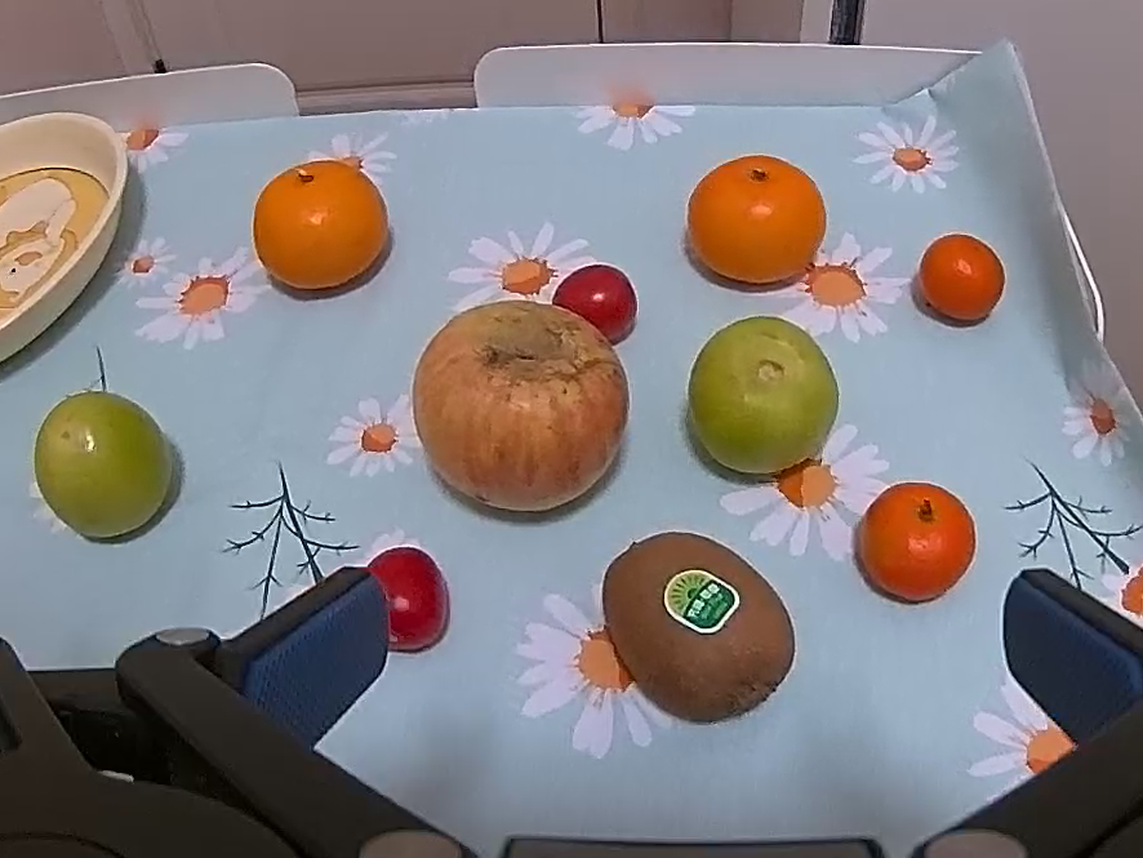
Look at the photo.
- To narrow the gap between the kiwi and the red apple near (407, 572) by nudging only the red apple, which side of the red apple do you touch, right or left, in the camera's view?
= left
- If the kiwi were shoved sideways into the red apple, which side of the kiwi would take the hit, left or right, as the camera sees it?
= left
